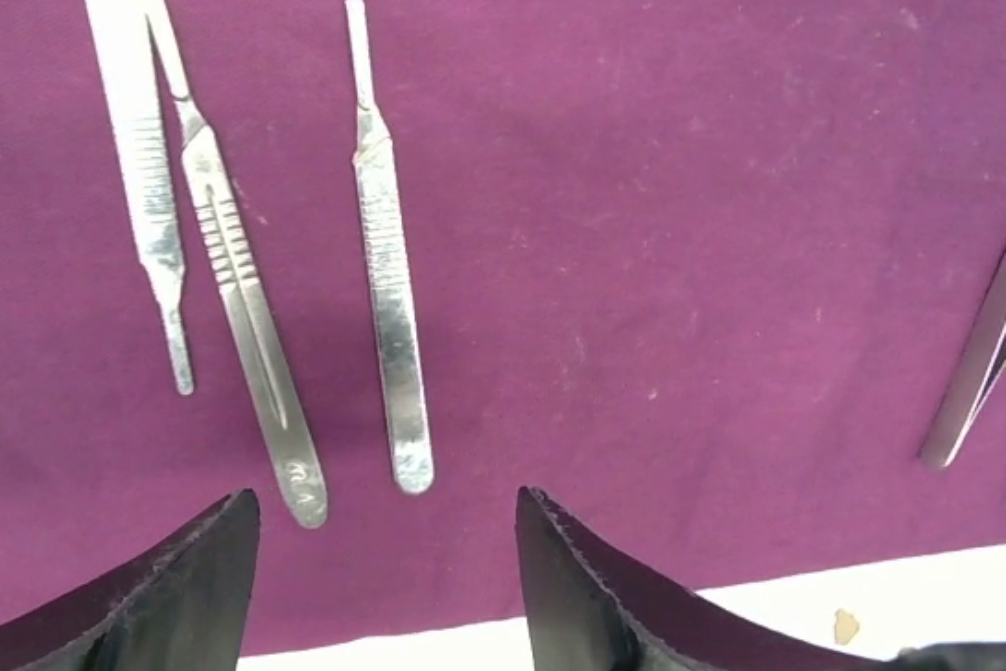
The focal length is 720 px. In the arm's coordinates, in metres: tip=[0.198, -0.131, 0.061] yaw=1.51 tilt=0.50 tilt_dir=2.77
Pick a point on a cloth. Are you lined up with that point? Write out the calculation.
Cloth: at (656, 209)
Where the gripper would land: (366, 412)
Gap right in the picture ≈ 0.076 m
Gap up in the picture ≈ 0.052 m
Picture right, in the arm's axes = (cos(yaw), sin(yaw)) = (cos(1.51), sin(1.51)) = (0.061, 0.998)
Picture up, in the arm's axes = (-sin(yaw), cos(yaw)) = (-0.998, 0.061)
Move = gap right × picture right + gap up × picture up = 0.076 × (0.061, 0.998) + 0.052 × (-0.998, 0.061) = (-0.047, 0.079) m
Goal = tip + move = (0.198, -0.131) + (-0.047, 0.079) = (0.151, -0.052) m
Length of the move = √((-0.047)² + 0.079²) = 0.092 m
Lined up (within 0.02 m)? 0.092 ≥ 0.02, so no
